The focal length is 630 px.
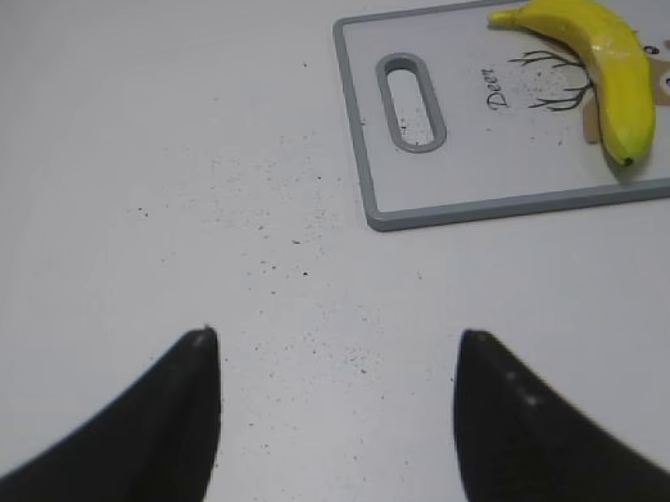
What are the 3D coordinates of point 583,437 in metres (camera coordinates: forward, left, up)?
(0.084, -0.032, -0.024)

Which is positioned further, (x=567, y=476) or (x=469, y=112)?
(x=469, y=112)

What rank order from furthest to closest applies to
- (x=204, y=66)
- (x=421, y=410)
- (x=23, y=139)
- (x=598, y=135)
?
(x=204, y=66) → (x=23, y=139) → (x=598, y=135) → (x=421, y=410)

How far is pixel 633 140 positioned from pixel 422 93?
0.153m

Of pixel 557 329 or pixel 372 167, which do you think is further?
pixel 372 167

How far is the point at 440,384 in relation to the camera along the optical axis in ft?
1.166

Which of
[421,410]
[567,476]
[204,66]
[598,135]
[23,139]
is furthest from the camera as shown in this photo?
[204,66]

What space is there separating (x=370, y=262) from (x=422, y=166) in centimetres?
8.3

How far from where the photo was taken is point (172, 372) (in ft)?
0.326

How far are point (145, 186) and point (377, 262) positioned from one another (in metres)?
0.179

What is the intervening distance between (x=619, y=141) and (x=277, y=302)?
23.9cm

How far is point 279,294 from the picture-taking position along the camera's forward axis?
1.293ft

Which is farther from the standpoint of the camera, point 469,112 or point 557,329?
point 469,112

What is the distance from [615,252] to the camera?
1.299ft

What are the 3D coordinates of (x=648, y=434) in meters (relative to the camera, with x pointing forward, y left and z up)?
(0.334, -0.160, -0.093)

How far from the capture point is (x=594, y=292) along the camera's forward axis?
0.381 metres

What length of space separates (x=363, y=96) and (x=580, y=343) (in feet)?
0.778

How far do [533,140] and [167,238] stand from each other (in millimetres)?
261

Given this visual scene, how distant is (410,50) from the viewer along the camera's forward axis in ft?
1.661

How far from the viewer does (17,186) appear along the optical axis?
0.458 meters

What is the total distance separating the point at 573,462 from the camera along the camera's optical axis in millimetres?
77

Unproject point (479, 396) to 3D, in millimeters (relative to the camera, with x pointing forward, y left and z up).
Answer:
(104, -23, -23)

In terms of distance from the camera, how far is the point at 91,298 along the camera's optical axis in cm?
40.0
